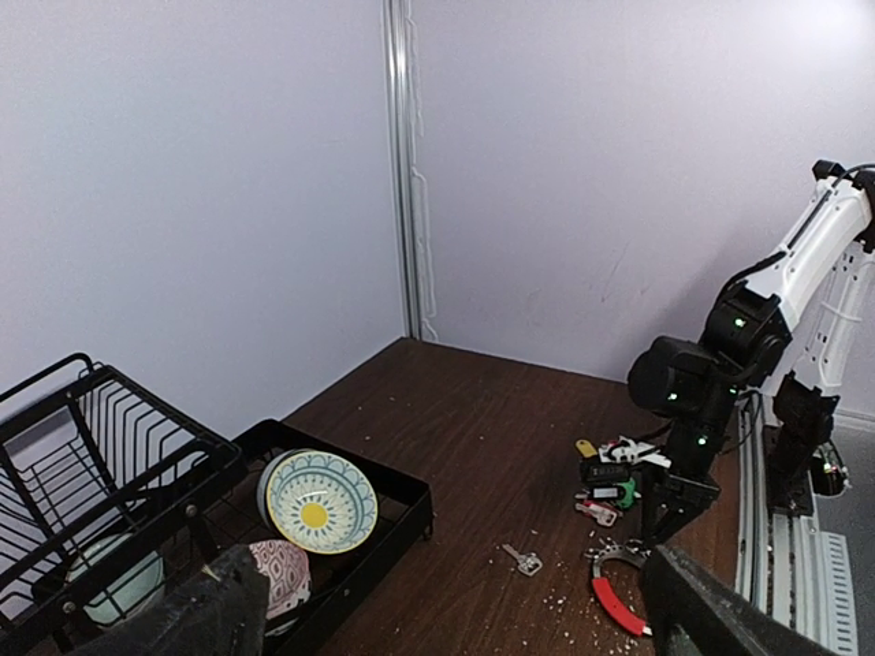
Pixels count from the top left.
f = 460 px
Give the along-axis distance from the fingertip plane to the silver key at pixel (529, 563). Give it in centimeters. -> 25.4cm or so.
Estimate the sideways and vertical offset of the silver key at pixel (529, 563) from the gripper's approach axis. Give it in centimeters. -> It's 8.2cm right and 32.9cm down in the gripper's frame.
